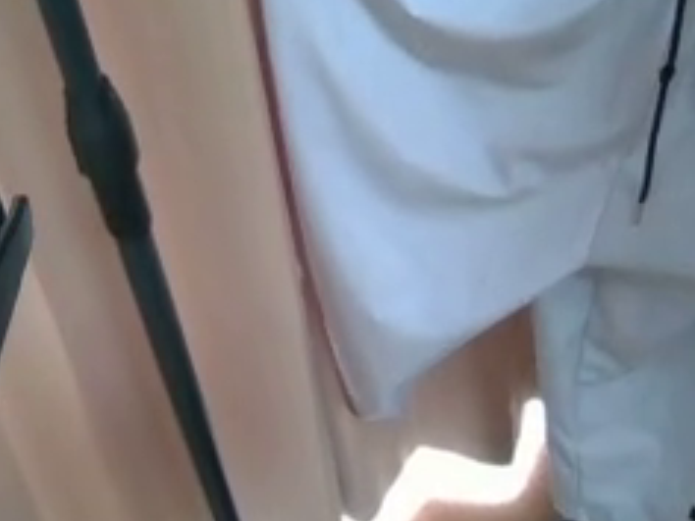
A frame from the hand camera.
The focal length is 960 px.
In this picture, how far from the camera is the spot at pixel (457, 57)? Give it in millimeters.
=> Roughly 663 mm
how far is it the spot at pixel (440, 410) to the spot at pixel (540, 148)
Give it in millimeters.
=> Roughly 555 mm
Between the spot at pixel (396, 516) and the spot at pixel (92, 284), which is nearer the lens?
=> The spot at pixel (92, 284)
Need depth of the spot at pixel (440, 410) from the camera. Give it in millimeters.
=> Roughly 1184 mm
